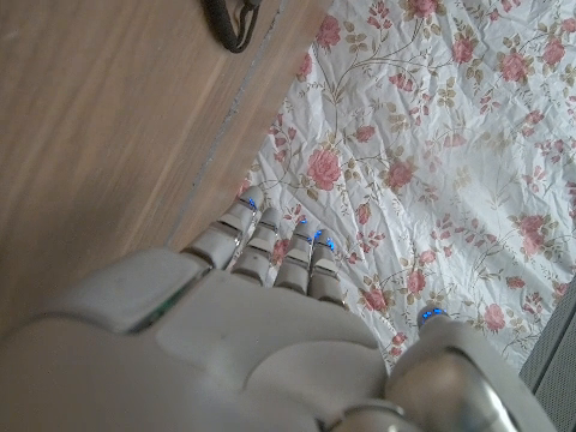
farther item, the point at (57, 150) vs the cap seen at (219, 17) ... The cap seen at (219, 17).
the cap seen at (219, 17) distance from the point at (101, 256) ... 19 cm.
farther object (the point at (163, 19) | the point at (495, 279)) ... The point at (495, 279).
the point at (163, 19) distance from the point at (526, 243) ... 79 cm.
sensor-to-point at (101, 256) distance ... 23 cm.
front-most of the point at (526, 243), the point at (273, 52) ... The point at (273, 52).
